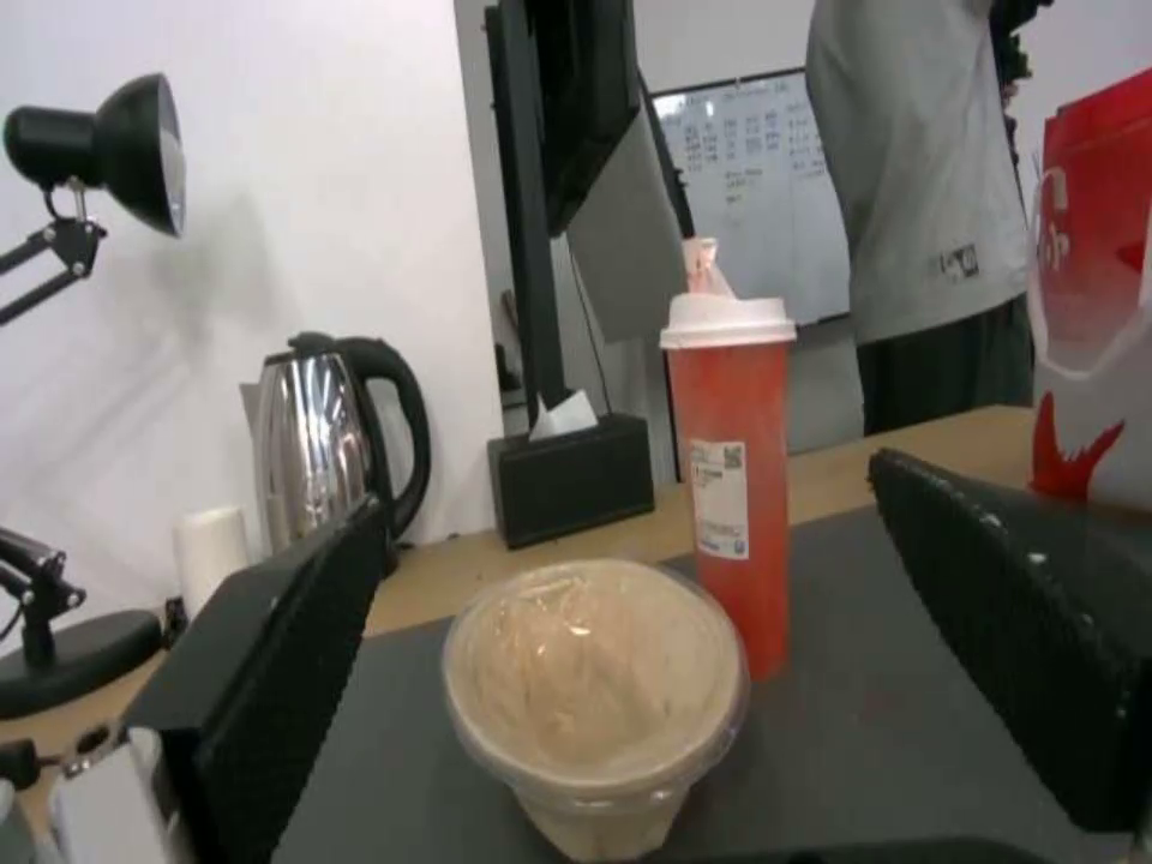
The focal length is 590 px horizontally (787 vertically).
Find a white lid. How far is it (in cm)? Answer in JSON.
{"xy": [702, 319], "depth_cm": 35.7}
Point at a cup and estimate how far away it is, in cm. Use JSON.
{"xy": [210, 541], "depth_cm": 61.7}
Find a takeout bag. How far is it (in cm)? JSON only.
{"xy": [1090, 280], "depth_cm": 48.9}
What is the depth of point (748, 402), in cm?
35.2
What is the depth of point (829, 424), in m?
3.184
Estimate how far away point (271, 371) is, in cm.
66.6
